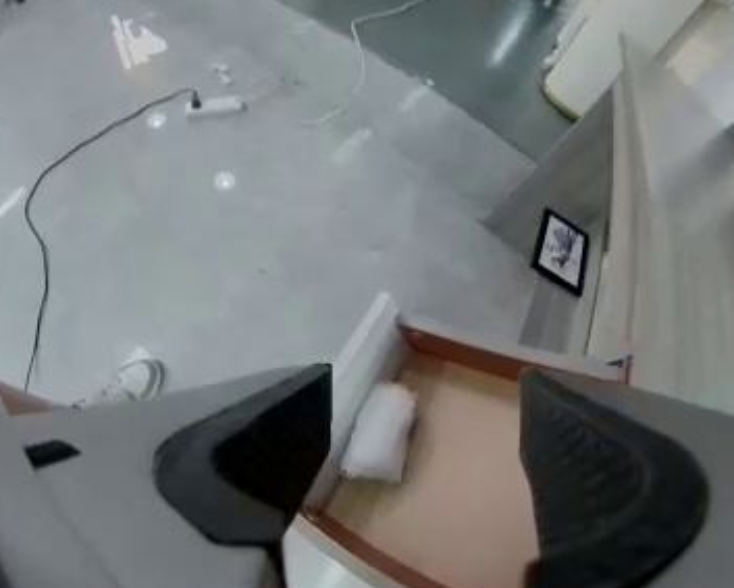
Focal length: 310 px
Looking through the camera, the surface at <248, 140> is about 36 in away.
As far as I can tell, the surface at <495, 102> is 33 in from the camera.
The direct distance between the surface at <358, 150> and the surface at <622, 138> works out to 33 in.
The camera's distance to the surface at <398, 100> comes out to 34 in.
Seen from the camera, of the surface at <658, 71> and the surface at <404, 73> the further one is the surface at <404, 73>.
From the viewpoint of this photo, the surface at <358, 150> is 39 in away.
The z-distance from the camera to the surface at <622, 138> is 12 in.
